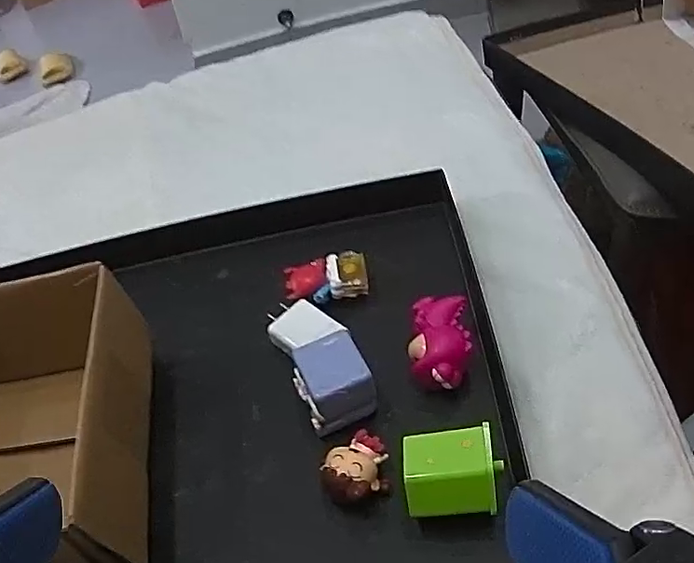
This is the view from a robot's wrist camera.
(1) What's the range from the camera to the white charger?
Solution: The white charger sits about 0.48m away.
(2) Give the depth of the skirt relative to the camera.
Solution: No skirt in view, so I can't say.
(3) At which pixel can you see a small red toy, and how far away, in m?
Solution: (315, 276), 0.50m
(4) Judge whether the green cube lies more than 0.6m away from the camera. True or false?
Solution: False.
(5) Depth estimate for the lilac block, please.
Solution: Estimated at 0.42m.
